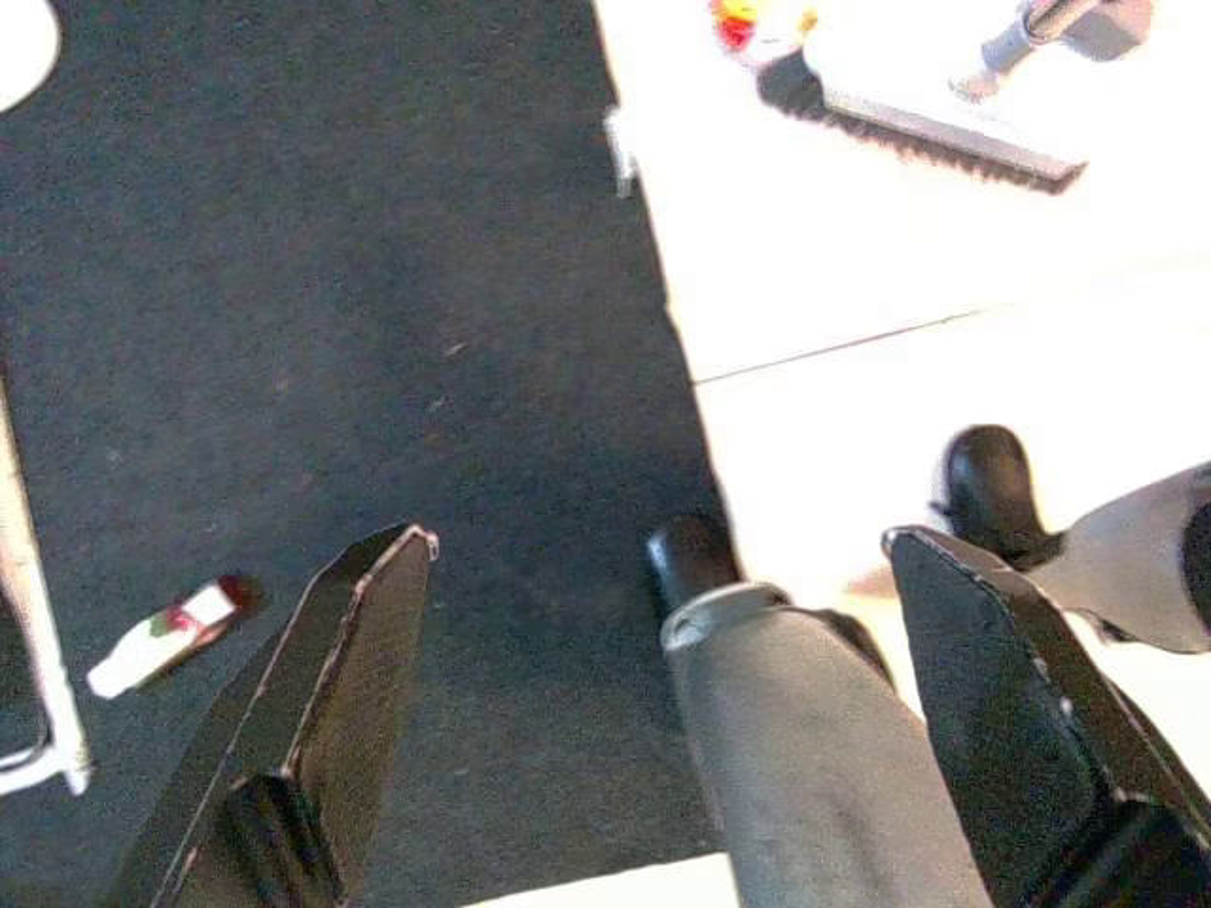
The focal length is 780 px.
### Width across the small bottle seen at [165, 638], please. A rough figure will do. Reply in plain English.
The span of the small bottle seen at [165, 638] from edge to edge is 5cm.

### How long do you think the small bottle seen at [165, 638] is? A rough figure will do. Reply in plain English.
Based on the photo, the length of the small bottle seen at [165, 638] is estimated at 17cm.

